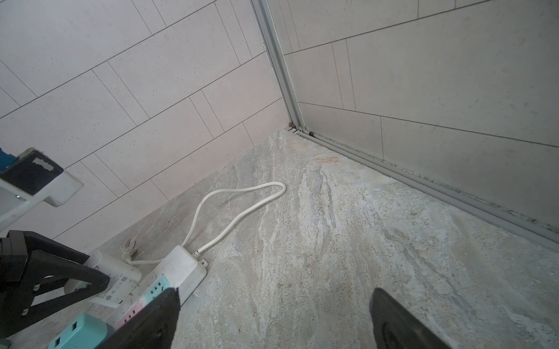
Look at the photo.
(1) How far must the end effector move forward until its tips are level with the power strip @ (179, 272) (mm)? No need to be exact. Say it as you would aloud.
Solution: One hundred forty-nine millimetres
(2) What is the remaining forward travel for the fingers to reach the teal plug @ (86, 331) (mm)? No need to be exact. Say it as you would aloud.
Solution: Seventy-two millimetres
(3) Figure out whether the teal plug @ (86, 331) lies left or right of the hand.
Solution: Left
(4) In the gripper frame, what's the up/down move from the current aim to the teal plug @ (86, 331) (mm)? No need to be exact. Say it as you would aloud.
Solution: Down by one hundred sixty-three millimetres
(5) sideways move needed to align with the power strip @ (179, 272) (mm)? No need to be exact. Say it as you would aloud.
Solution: Left by one hundred forty-two millimetres
